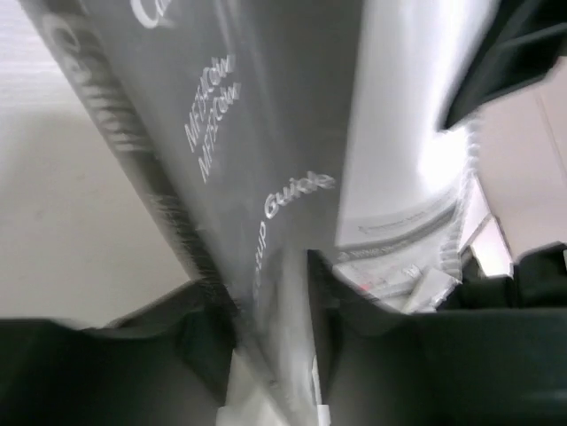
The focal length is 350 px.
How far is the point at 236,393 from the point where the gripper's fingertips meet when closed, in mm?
124

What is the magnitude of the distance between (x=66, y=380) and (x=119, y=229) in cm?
17.9

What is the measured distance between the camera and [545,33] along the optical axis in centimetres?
15.4

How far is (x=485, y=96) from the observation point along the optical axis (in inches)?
5.79

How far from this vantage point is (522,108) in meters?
0.65

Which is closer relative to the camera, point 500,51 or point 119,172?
point 500,51

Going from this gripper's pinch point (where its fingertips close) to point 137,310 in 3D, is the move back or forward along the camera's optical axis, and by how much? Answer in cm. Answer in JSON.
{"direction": "forward", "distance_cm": 4.5}

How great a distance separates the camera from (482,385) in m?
0.03

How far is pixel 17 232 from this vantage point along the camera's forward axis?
16.5 centimetres

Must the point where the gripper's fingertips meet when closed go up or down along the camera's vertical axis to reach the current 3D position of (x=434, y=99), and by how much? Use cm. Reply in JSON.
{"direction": "up", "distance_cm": 6.3}

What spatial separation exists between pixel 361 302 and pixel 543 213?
2.501ft

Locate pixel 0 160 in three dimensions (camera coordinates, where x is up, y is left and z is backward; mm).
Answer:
(28, 140, -168)

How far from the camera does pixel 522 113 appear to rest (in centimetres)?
65.1

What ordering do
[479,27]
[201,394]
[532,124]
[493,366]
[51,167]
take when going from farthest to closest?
[532,124] > [51,167] > [479,27] > [201,394] > [493,366]

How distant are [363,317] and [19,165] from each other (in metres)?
0.19

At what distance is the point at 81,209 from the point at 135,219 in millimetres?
29

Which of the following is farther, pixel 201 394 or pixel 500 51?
pixel 500 51

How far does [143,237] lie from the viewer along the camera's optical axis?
0.21 meters

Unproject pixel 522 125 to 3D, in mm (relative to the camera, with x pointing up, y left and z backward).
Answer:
(177, -452, -656)

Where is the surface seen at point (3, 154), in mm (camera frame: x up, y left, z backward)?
(31, 139, -170)

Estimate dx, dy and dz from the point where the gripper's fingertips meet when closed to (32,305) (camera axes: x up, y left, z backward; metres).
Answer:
(-0.025, 0.114, -0.013)

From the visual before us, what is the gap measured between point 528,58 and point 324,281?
0.15 m

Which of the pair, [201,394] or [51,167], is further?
[51,167]

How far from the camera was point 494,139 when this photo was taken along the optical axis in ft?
2.26

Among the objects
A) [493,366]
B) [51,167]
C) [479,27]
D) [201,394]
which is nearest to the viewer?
[493,366]

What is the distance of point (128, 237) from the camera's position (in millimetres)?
202

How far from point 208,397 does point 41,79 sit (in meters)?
0.20
